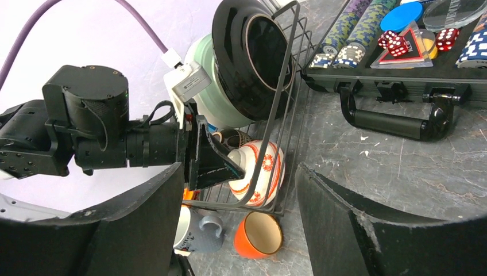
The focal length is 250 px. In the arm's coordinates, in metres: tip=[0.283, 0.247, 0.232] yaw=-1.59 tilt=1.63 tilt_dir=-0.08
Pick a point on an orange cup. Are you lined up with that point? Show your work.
Orange cup: at (258, 242)
Spot straight below the gripper: (379, 258)
Gap right in the image ~ -0.134 m
Gap up in the image ~ 0.042 m
Image right, in the arm's axes = (cos(yaw), sin(yaw)) = (cos(-1.59), sin(-1.59)) = (-0.019, -1.000)
Image up, in the arm's axes = (-sin(yaw), cos(yaw)) = (1.000, -0.019)
Move = gap right * image right + gap up * image up = -0.134 * (-0.019, -1.000) + 0.042 * (1.000, -0.019) = (0.045, 0.133) m
Goal = tip + move = (0.283, 0.247) + (0.045, 0.133) = (0.328, 0.380) m
Distance to move = sqrt(0.045**2 + 0.133**2) = 0.140 m
Lined up (within 0.02 m)? 0.140 >= 0.02, so no
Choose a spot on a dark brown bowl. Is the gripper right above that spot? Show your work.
Dark brown bowl: at (247, 34)
Spot straight below the gripper: (379, 258)
Gap right in the image ~ -0.023 m
Gap up in the image ~ 0.294 m
Image right, in the arm's axes = (cos(yaw), sin(yaw)) = (cos(-1.59), sin(-1.59)) = (-0.019, -1.000)
Image up, in the arm's axes = (-sin(yaw), cos(yaw)) = (1.000, -0.019)
Move = gap right * image right + gap up * image up = -0.023 * (-0.019, -1.000) + 0.294 * (1.000, -0.019) = (0.294, 0.017) m
Goal = tip + move = (0.283, 0.247) + (0.294, 0.017) = (0.577, 0.264) m
Distance to move = sqrt(0.294**2 + 0.017**2) = 0.294 m
Lined up (within 0.02 m)? 0.294 >= 0.02, so no
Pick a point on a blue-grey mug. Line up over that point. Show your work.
Blue-grey mug: at (198, 238)
Spot straight below the gripper: (379, 258)
Gap right in the image ~ -0.245 m
Gap up in the image ~ 0.074 m
Image right, in the arm's axes = (cos(yaw), sin(yaw)) = (cos(-1.59), sin(-1.59)) = (-0.019, -1.000)
Image up, in the arm's axes = (-sin(yaw), cos(yaw)) = (1.000, -0.019)
Move = gap right * image right + gap up * image up = -0.245 * (-0.019, -1.000) + 0.074 * (1.000, -0.019) = (0.079, 0.244) m
Goal = tip + move = (0.283, 0.247) + (0.079, 0.244) = (0.362, 0.491) m
Distance to move = sqrt(0.079**2 + 0.244**2) = 0.256 m
Lined up to begin with (within 0.02 m)? 0.256 >= 0.02, so no
